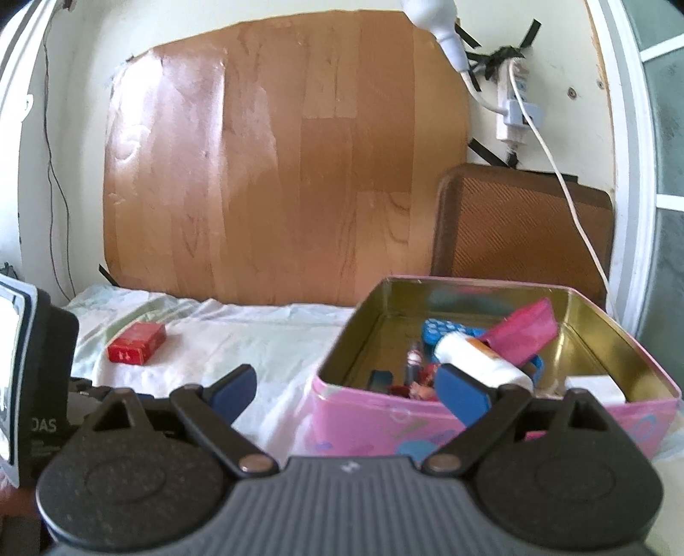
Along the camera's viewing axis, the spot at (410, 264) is 20.6 inches out.
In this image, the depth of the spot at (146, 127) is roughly 19.2 inches.
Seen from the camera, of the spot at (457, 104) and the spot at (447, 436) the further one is the spot at (457, 104).
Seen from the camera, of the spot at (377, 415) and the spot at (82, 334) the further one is the spot at (82, 334).
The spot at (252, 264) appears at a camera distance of 21.6 inches.
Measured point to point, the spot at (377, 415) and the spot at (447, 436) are 1.9 inches apart.
